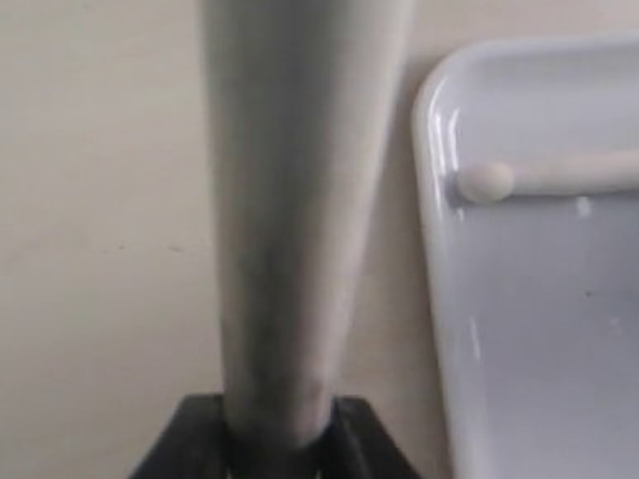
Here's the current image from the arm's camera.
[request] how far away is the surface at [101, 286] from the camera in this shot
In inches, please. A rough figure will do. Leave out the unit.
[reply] 10
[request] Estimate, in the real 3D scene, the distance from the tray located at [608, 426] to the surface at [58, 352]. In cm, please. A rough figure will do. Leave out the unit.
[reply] 20
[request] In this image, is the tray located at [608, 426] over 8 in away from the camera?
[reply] yes
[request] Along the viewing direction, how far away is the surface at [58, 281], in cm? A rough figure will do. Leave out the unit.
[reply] 25
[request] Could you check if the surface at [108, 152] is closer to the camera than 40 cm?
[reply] yes
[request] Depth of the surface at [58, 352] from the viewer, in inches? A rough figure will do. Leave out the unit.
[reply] 10
